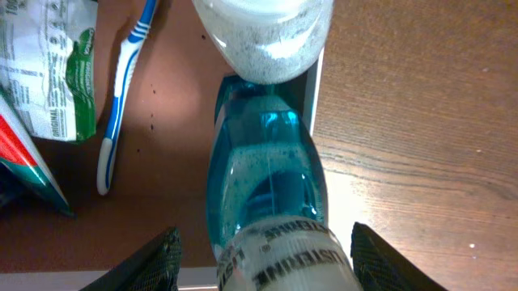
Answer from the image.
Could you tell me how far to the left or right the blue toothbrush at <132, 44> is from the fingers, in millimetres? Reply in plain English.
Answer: In the left-right direction, the blue toothbrush at <132, 44> is displaced from the claw by 82mm to the left.
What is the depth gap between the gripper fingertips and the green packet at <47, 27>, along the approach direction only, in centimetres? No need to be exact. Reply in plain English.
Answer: Only counting the approach direction, the green packet at <47, 27> is forward of the fingertip plane by 8cm.
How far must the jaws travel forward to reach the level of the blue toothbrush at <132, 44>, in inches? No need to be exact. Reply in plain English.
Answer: Along the gripper's pointing direction, the blue toothbrush at <132, 44> lies ahead of the fingertips by 4in.
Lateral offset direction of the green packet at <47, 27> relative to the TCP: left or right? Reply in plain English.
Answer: Aligning the TCP with the green packet at <47, 27> requires a shift to the left.
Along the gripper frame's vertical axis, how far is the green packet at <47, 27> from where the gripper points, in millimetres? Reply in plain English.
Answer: For the arm to point straight at the green packet at <47, 27>, its up/down shift in the end effector's frame is 71mm up.
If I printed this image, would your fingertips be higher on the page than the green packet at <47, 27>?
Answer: No.
